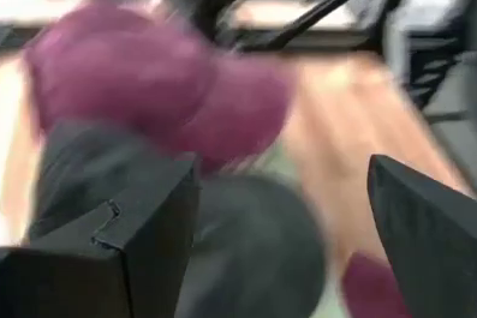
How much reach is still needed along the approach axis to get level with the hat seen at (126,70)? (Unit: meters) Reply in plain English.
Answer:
That'd be 0.190 m.
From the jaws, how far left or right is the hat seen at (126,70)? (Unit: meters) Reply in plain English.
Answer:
From here, 0.107 m to the left.
